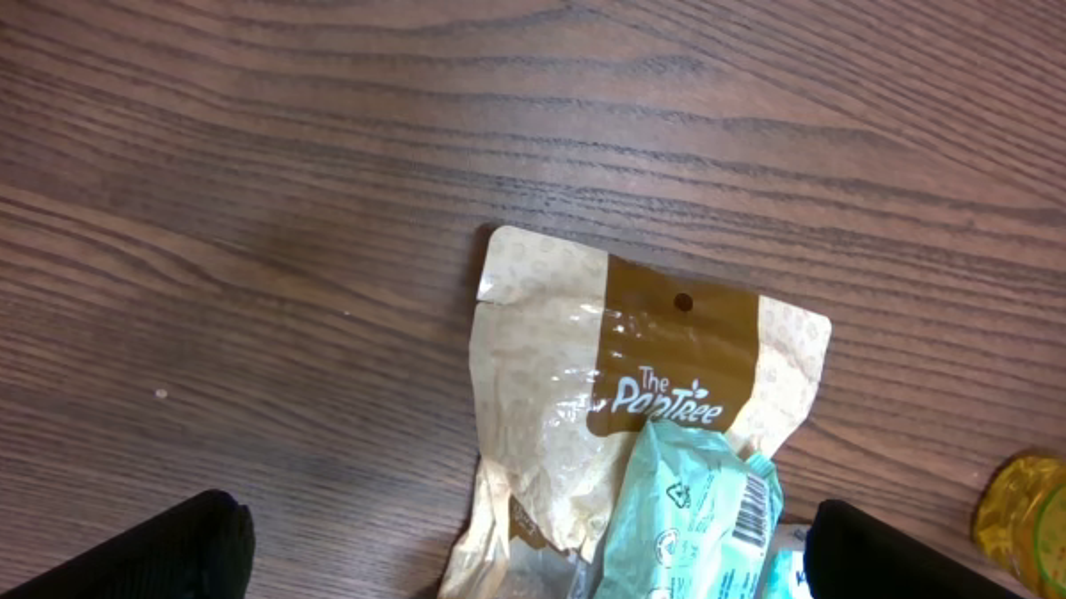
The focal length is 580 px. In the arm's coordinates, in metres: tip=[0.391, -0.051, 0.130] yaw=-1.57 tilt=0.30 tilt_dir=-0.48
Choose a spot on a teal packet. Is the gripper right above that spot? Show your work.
Teal packet: pixel (697, 509)
Spot straight below the gripper: (477, 362)
Error right in the image ~ 0.076 m
Error up in the image ~ -0.051 m
Image right, in the arm's axes = (cos(yaw), sin(yaw)) = (cos(-1.57), sin(-1.57)) = (0.001, -1.000)
Image up, in the arm's axes = (-sin(yaw), cos(yaw)) = (1.000, 0.001)
Move = error right * image right + error up * image up = 0.076 * (0.001, -1.000) + (-0.051) * (1.000, 0.001) = (-0.051, -0.076) m
Goal = tip + move = (0.391, -0.051) + (-0.051, -0.076) = (0.340, -0.127) m
Distance to move = sqrt((-0.051)**2 + (-0.076)**2) = 0.092 m
Lined up (within 0.02 m)? 0.092 >= 0.02, so no
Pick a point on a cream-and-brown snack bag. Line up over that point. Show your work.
Cream-and-brown snack bag: pixel (615, 343)
Spot straight below the gripper: (477, 362)
Error right in the image ~ 0.048 m
Error up in the image ~ 0.006 m
Image right, in the arm's axes = (cos(yaw), sin(yaw)) = (cos(-1.57), sin(-1.57)) = (0.001, -1.000)
Image up, in the arm's axes = (-sin(yaw), cos(yaw)) = (1.000, 0.001)
Move = error right * image right + error up * image up = 0.048 * (0.001, -1.000) + 0.006 * (1.000, 0.001) = (0.006, -0.048) m
Goal = tip + move = (0.391, -0.051) + (0.006, -0.048) = (0.397, -0.099) m
Distance to move = sqrt(0.006**2 + (-0.048)**2) = 0.048 m
Lined up before the move (within 0.02 m)? 0.048 >= 0.02, so no
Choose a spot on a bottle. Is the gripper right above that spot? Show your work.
Bottle: pixel (1033, 512)
Spot straight below the gripper: (477, 362)
Error right in the image ~ 0.250 m
Error up in the image ~ -0.080 m
Image right, in the arm's axes = (cos(yaw), sin(yaw)) = (cos(-1.57), sin(-1.57)) = (0.001, -1.000)
Image up, in the arm's axes = (-sin(yaw), cos(yaw)) = (1.000, 0.001)
Move = error right * image right + error up * image up = 0.250 * (0.001, -1.000) + (-0.080) * (1.000, 0.001) = (-0.080, -0.250) m
Goal = tip + move = (0.391, -0.051) + (-0.080, -0.250) = (0.311, -0.301) m
Distance to move = sqrt((-0.080)**2 + (-0.250)**2) = 0.262 m
Lined up (within 0.02 m)? 0.262 >= 0.02, so no
